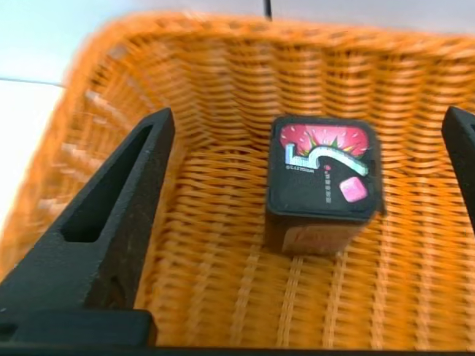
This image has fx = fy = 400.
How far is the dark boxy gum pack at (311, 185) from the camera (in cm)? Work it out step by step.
Actual span ≈ 4.4 cm
Endpoints: (267, 183), (382, 190)
Apparent span = √((382 - 267)² + (190 - 183)²) = 115 px
Distance from the camera = focal length · actual span / apparent span = 400 · 4.4 / 115 = 15.3 cm
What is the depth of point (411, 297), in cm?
21.1
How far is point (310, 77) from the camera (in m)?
0.21
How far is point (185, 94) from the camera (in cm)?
22.9
